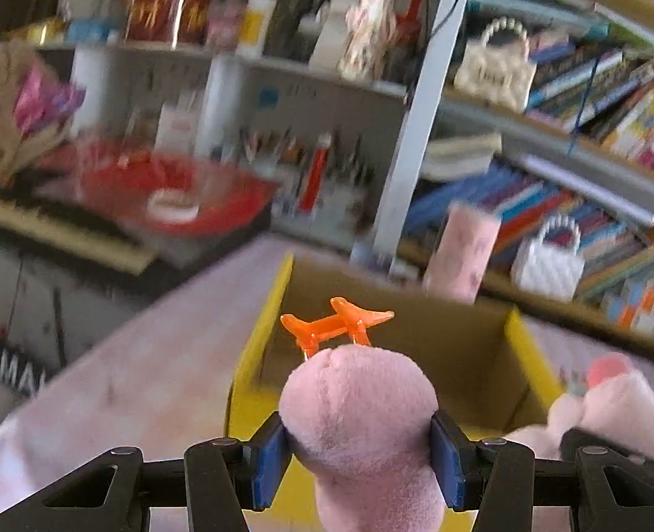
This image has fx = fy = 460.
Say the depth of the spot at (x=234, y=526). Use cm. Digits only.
6.6

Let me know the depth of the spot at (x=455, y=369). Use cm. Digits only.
47.7

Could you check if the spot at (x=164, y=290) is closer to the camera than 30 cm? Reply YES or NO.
NO.

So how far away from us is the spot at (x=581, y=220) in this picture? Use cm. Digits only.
76.8

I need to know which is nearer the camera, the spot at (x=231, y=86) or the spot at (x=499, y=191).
spot at (x=499, y=191)

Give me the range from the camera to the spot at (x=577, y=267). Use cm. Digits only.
74.6

